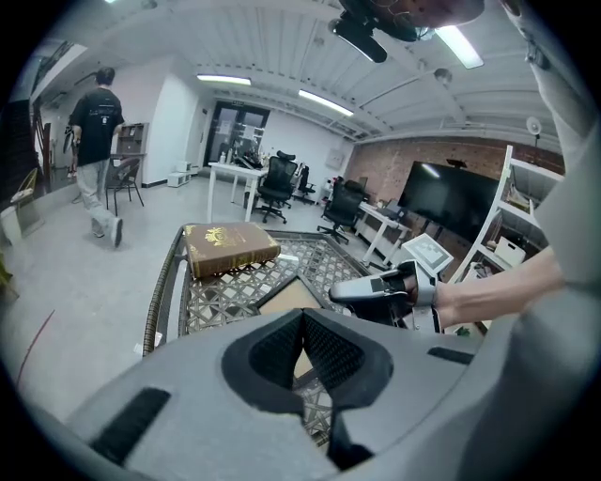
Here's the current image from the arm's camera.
The point at (329, 278) has a depth from the camera of 41.6 centimeters.
The point at (224, 287) has a depth from the camera of 27.0 centimeters.
The point at (282, 131) has a depth from the camera of 397.5 centimeters.
The point at (374, 317) has a depth from the camera of 16.9 centimeters.
